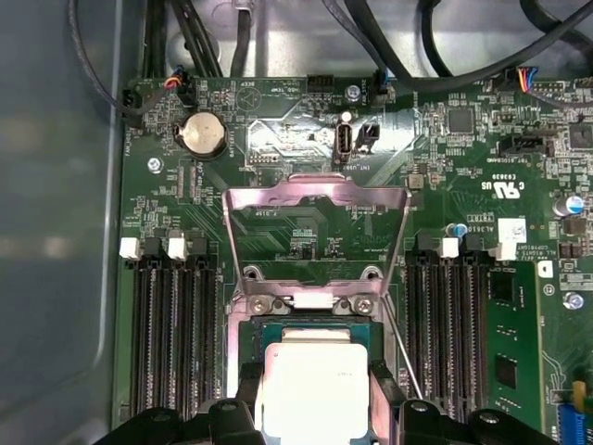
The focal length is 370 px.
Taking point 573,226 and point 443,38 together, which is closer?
point 573,226

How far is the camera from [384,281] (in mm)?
169

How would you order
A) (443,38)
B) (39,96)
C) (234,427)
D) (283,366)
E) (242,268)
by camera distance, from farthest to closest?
1. (443,38)
2. (242,268)
3. (283,366)
4. (39,96)
5. (234,427)

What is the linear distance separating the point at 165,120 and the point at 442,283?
0.151m

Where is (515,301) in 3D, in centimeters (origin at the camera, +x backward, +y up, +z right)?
(-14.5, -3.0, 8.8)

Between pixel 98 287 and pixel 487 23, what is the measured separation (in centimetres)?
23.5

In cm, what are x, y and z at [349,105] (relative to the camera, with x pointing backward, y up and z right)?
(-17.8, 5.9, 2.7)

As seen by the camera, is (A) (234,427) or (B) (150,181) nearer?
(A) (234,427)

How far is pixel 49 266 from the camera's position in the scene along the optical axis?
0.129 m

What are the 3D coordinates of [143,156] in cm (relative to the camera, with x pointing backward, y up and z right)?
(-17.6, 3.4, -7.3)

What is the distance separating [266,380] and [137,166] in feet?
0.376

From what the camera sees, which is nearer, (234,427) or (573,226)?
(234,427)

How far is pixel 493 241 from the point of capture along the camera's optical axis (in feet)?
0.560

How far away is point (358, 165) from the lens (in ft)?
0.573

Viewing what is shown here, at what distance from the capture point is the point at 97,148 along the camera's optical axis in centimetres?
15.9

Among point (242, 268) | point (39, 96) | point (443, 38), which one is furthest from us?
point (443, 38)

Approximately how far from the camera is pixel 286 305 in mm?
164

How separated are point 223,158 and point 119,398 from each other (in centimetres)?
11.9

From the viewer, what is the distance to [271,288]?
167 millimetres

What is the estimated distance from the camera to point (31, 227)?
119mm

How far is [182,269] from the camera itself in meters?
0.166

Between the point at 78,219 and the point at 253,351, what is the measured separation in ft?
0.301

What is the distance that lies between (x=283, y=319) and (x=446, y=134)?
11.6 centimetres
